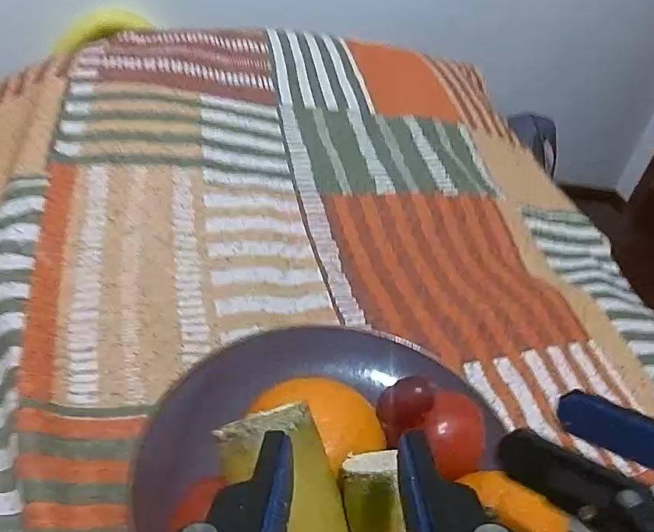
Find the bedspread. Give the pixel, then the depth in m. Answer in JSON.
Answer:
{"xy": [112, 257], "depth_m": 0.282}

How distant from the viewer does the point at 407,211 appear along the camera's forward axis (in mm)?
398

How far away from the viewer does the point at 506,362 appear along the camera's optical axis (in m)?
0.288

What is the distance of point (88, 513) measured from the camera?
6.74 inches

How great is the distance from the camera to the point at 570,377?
28.7cm

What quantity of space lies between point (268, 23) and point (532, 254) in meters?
0.993

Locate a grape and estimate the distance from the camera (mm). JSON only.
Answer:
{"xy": [405, 400], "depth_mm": 213}

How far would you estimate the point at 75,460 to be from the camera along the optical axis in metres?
0.189

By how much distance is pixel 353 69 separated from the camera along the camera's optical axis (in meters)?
0.527

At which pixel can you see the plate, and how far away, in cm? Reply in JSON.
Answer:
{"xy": [222, 383], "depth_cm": 23.0}

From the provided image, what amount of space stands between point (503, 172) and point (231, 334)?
0.367 metres

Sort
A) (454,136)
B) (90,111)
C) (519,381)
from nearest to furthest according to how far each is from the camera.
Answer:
(519,381) < (90,111) < (454,136)

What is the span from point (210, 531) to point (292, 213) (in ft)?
0.985

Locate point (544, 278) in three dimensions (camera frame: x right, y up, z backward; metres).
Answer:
(0.184, -0.007, -0.378)

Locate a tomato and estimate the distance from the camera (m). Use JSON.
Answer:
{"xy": [456, 430], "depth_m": 0.199}

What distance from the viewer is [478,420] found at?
20.7 cm

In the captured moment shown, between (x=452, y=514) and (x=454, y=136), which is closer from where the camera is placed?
(x=452, y=514)

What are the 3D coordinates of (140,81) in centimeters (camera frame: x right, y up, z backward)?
(-16.5, 16.7, -38.2)

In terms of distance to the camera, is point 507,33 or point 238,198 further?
point 507,33

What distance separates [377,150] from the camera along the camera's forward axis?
1.464ft

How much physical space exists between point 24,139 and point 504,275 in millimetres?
398
